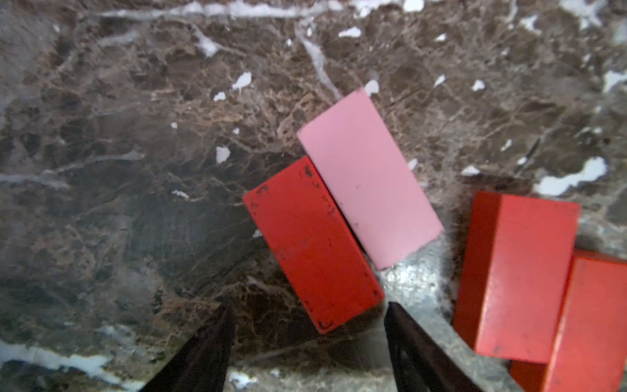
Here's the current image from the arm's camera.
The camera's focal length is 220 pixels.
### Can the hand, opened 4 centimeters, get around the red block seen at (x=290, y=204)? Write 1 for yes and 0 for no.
1

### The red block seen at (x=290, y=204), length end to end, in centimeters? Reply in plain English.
I make the red block seen at (x=290, y=204) about 6.0 centimeters.

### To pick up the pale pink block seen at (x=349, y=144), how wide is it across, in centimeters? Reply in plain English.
Best guess: 2.9 centimeters.

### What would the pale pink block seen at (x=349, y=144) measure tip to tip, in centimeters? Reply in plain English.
It measures roughly 5.9 centimeters.

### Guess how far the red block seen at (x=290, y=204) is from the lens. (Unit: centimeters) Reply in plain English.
Depth: 8.3 centimeters.

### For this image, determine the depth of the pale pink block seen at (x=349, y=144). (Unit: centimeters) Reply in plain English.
The camera is 8.1 centimeters from the pale pink block seen at (x=349, y=144).

